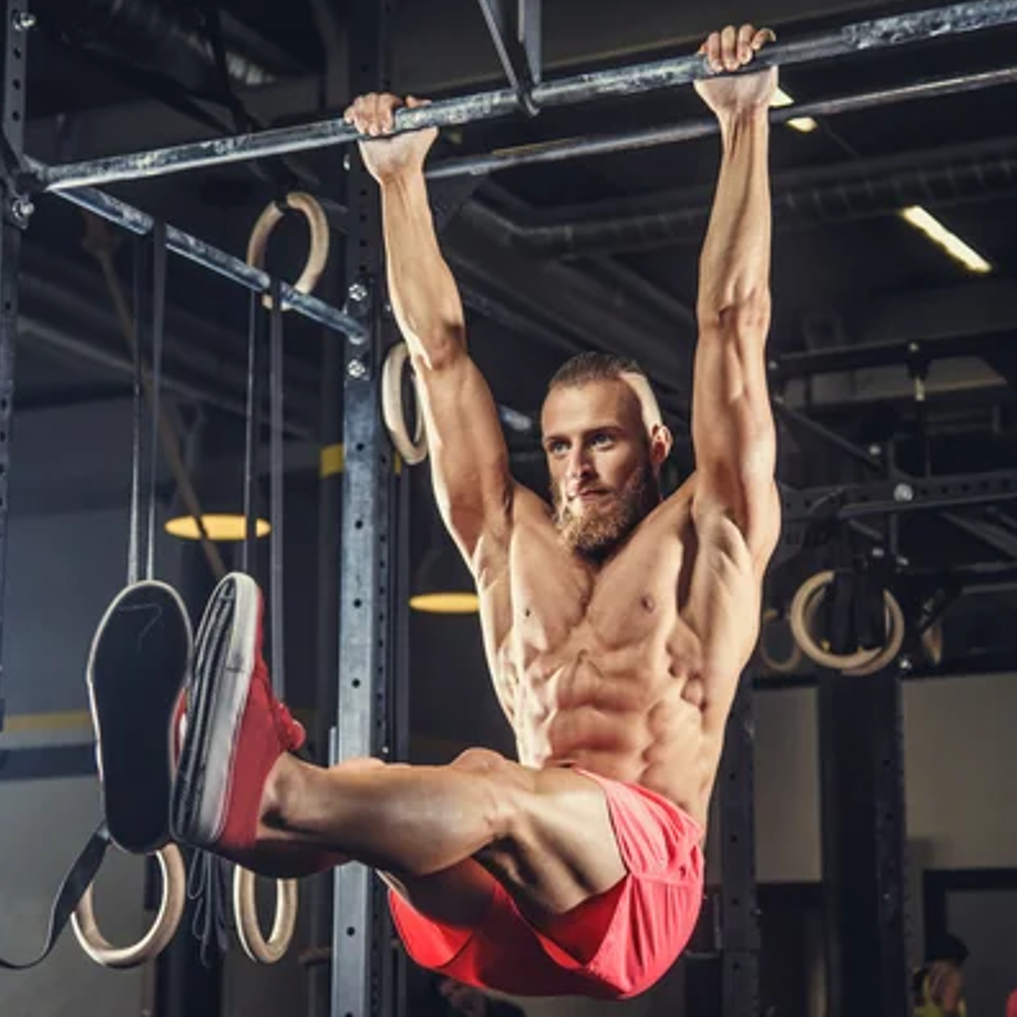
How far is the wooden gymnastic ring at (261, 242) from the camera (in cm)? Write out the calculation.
Endpoints: (304, 191), (263, 269)
Actual size: about 19.8 cm
Apparent size = sqrt((304 - 263)^2 + (269 - 191)^2) = 88 px
Focal length: about 1910 px
Distance from the camera = focal length * actual size / apparent size = 1910 * 19.8 / 88 = 429.8 cm
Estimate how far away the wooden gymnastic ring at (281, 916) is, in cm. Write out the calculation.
Endpoints: (255, 874), (255, 961)
Actual size: about 17.5 cm
Apparent size = 961 - 874 = 87 px
Distance from the camera = focal length * actual size / apparent size = 1910 * 17.5 / 87 = 384.2 cm
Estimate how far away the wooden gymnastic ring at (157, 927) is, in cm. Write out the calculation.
Endpoints: (73, 934), (185, 876)
Actual size: about 24.0 cm
Apparent size = sqrt((185 - 73)^2 + (934 - 876)^2) = 126 px
Distance from the camera = focal length * actual size / apparent size = 1910 * 24.0 / 126 = 363.8 cm
